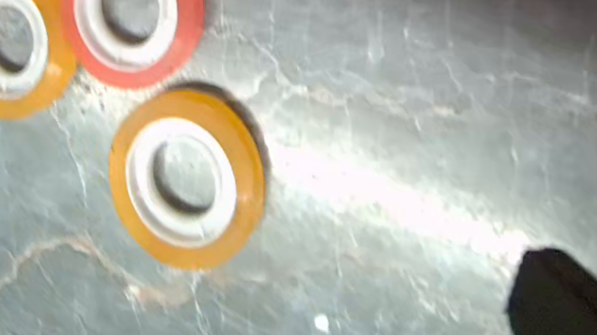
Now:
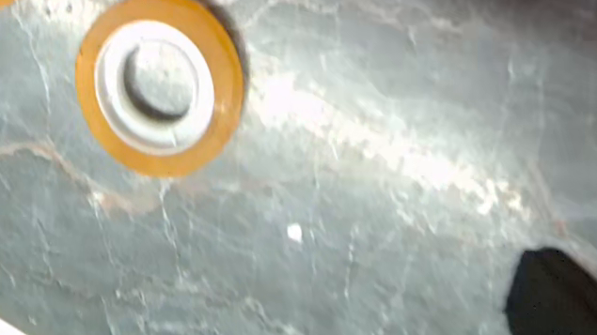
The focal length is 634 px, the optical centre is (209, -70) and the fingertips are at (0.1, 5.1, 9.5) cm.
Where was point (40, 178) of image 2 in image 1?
[80, 273]
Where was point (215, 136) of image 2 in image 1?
[240, 227]
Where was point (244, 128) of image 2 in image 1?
[267, 218]
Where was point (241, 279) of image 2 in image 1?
out of view
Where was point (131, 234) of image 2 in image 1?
[166, 327]
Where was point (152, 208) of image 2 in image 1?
[185, 301]
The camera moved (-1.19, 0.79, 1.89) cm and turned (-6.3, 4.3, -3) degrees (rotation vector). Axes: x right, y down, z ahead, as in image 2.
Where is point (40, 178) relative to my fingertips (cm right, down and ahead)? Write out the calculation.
Match in image 1: (80, 273)
Lens distortion: small
Corrected for the turn = (80, 273) rotated by (6.3, -4.3, 3) degrees = (22, 185)
Shift in x = 22 − 40 = -18 px
Pixels from centre = 22 − 209 = -187 px
Depth = (focal length × move right − pixels from centre × move ahead) / shift = (634 × (-1.19) − (-187) × 1.89) / (-18) = (-754.46 − (-353.43)) / (-18) = -401.03 / (-18) = 22.3 cm
Right of the camera ≈ -6.0 cm
Down from the camera ≈ 8.2 cm
Offset = (right, down, depth) − fingertips = (-6.0, 8.2, 22.3) − (0.1, 5.1, 9.5) = (-6.1, 3.1, 12.8) cm
Would closing now pinch that exact spot? no
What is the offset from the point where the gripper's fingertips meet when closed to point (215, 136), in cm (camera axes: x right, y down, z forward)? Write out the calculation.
Match in image 1: (240, 227)
Lens distortion: small
Corrected for the turn = (240, 227) rotated by (6.3, -4.3, 3) degrees = (179, 146)
Shift in x = 179 − 215 = -36 px
Pixels from centre = 179 − 209 = -30 px
Depth = (focal length × move right − pixels from centre × move ahead) / shift = (634 × (-1.19) − (-30) × 1.89) / (-36) = (-754.46 − (-56.7)) / (-36) = -697.76 / (-36) = 19.4 cm
Right of the camera ≈ 0.2 cm
Down from the camera ≈ 5.9 cm
Offset = (right, down, depth) − fingertips = (0.2, 5.9, 19.4) − (0.1, 5.1, 9.5) = (0.1, 0.8, 9.9) cm
Would closing now pinch that exact spot? no
